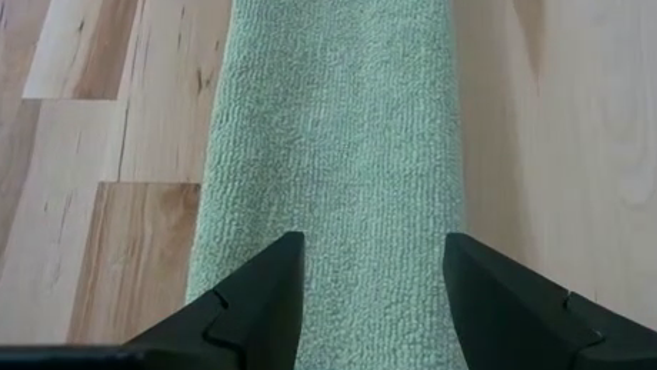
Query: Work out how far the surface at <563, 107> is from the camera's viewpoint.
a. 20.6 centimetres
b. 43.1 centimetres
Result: a. 20.6 centimetres
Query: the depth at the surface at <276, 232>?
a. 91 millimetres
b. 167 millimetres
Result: b. 167 millimetres
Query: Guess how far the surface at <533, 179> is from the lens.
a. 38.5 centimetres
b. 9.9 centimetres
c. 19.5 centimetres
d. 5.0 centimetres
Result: c. 19.5 centimetres
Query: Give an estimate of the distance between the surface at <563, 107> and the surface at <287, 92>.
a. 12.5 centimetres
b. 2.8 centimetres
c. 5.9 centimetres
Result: a. 12.5 centimetres
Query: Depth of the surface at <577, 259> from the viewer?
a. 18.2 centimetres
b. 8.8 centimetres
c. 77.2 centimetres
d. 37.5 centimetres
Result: a. 18.2 centimetres
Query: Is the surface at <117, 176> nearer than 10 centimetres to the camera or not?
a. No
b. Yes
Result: a. No
